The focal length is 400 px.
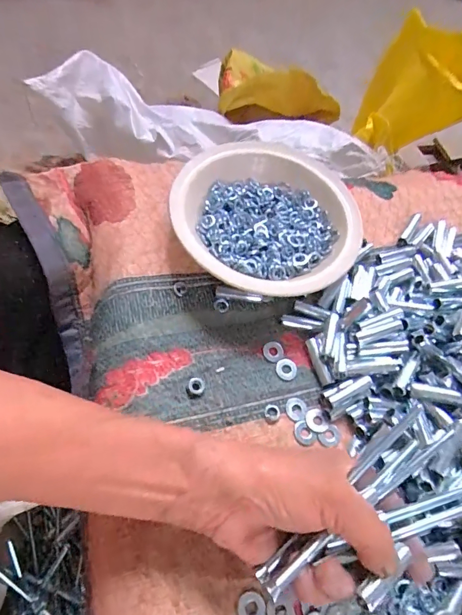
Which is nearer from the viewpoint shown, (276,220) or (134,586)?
(134,586)

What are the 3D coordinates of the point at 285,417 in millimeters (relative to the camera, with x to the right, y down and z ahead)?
(45, 89, 328)

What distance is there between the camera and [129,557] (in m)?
0.270

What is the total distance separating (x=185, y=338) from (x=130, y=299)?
56mm

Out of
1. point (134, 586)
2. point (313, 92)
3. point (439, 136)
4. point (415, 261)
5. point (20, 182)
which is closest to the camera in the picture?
point (134, 586)

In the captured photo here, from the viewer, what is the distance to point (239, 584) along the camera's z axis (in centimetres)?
26.7

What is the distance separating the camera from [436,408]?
12.43 inches

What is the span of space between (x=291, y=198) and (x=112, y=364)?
23.4 cm

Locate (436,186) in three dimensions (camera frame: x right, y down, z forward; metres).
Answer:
(0.242, -0.143, 0.475)

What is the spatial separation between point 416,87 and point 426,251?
60.6 cm

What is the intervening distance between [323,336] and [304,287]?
5.5 cm

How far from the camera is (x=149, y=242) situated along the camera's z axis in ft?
1.195

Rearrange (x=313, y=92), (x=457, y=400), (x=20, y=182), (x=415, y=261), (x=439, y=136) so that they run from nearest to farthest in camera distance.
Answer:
(x=457, y=400)
(x=20, y=182)
(x=415, y=261)
(x=313, y=92)
(x=439, y=136)

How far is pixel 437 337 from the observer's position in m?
0.339

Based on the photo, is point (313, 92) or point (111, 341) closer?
point (111, 341)

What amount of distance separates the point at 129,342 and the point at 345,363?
0.181 meters

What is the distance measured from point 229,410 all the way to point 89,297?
0.177 meters

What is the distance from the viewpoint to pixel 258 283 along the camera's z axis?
0.329 m

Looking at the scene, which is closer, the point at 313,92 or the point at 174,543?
the point at 174,543

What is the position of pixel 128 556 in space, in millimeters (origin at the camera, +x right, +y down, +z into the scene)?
(-69, 167, 271)

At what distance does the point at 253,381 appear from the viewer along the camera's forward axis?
1.106 ft

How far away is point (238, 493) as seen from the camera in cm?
21.9

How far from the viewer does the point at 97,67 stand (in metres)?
0.758
